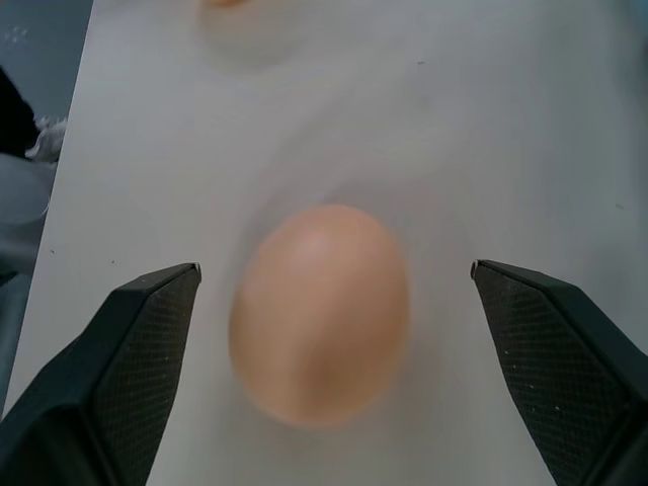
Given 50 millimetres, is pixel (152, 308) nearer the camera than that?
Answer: no
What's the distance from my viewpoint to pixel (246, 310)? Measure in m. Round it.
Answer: Somewhere near 0.10 metres.
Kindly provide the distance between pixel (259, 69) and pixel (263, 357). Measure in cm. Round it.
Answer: roughly 14 centimetres
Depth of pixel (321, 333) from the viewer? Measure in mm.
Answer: I'd estimate 95 millimetres.
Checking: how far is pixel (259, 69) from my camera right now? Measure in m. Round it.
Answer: Maybe 0.18 metres.
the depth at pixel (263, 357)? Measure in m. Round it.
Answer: 0.09 metres, roughly.
